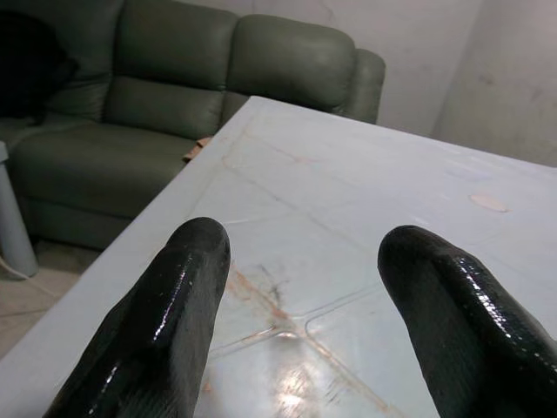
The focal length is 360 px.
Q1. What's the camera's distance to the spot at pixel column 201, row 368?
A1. 0.079 m

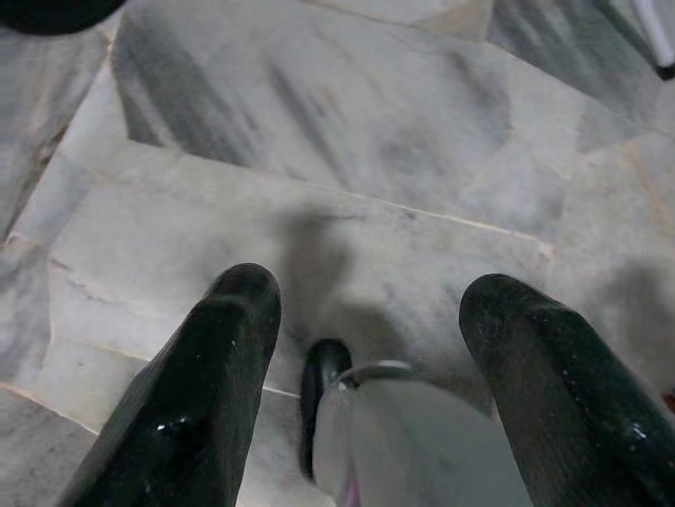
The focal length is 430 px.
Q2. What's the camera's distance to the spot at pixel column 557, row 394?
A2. 0.063 m

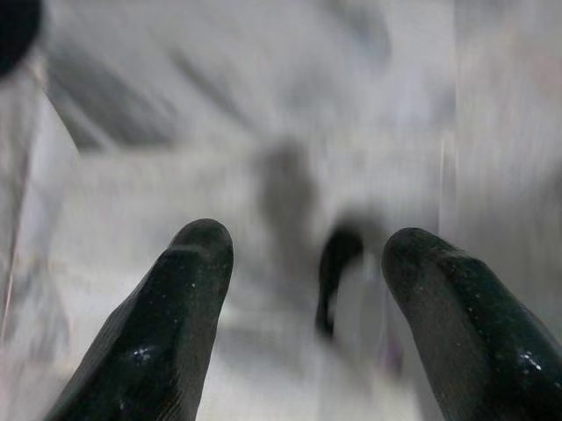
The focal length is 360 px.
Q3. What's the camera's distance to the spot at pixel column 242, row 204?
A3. 0.639 m

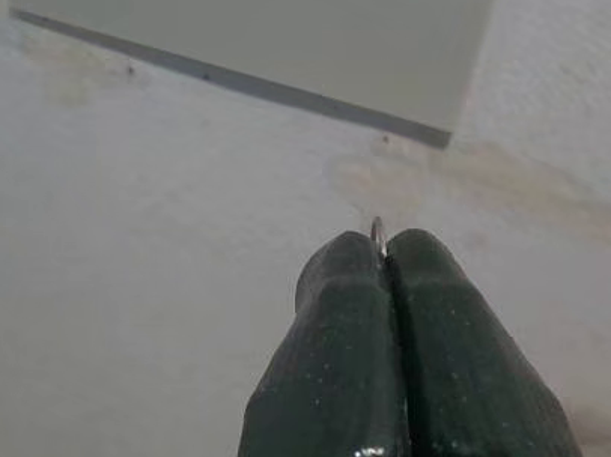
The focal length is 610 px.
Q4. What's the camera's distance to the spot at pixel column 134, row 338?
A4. 0.439 m

